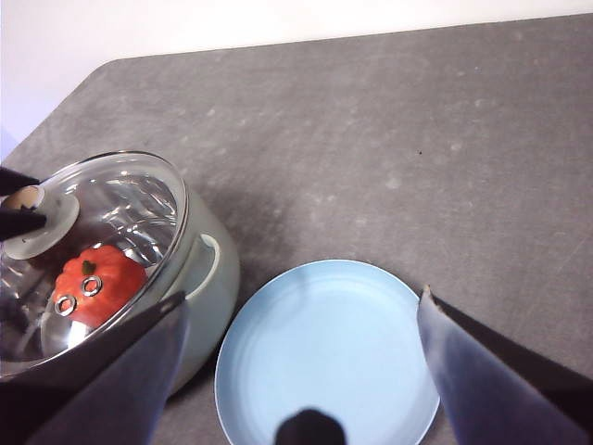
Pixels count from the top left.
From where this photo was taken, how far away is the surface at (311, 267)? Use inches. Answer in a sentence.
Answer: The depth of the surface at (311, 267) is 16.6 inches.
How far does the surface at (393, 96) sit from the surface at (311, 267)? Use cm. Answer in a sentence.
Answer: As the crow flies, the surface at (311, 267) to the surface at (393, 96) is 30.3 centimeters.
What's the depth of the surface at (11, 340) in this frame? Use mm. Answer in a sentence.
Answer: Seen from the camera, the surface at (11, 340) lies at a depth of 387 millimeters.
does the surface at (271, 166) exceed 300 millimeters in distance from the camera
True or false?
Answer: true
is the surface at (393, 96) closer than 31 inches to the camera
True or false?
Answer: true
